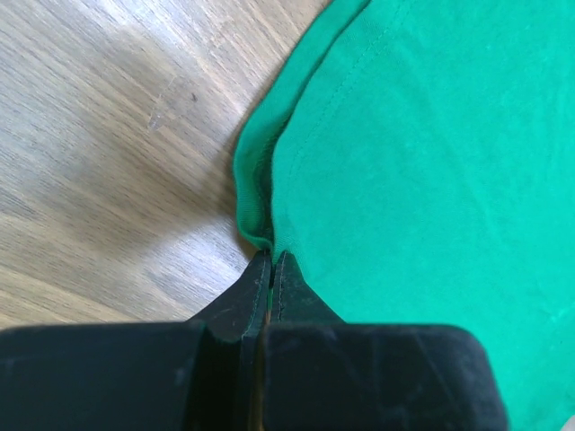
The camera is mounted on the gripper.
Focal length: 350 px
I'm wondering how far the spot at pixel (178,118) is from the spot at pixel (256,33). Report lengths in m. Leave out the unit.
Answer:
0.046
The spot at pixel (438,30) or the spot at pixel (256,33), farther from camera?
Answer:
spot at pixel (438,30)
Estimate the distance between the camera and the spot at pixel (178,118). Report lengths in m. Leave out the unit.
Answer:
0.138
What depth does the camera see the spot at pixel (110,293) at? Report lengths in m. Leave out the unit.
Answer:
0.154
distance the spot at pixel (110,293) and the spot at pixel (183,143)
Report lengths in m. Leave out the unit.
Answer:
0.074
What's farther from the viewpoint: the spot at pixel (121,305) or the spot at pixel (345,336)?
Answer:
spot at pixel (121,305)
